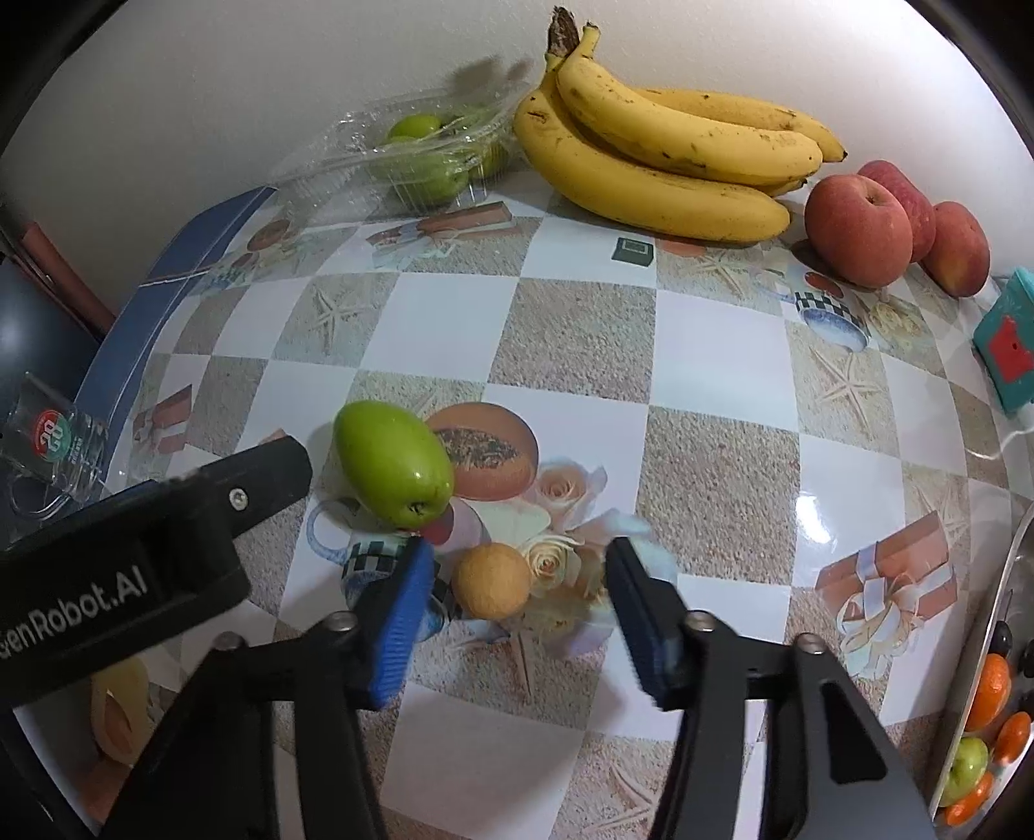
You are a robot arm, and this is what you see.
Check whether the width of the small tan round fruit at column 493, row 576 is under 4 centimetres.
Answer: yes
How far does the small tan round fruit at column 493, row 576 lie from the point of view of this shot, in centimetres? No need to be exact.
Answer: 11 centimetres
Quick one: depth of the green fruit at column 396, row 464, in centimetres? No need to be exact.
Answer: 12 centimetres
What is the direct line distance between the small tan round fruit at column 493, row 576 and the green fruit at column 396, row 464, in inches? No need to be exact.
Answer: 2 inches
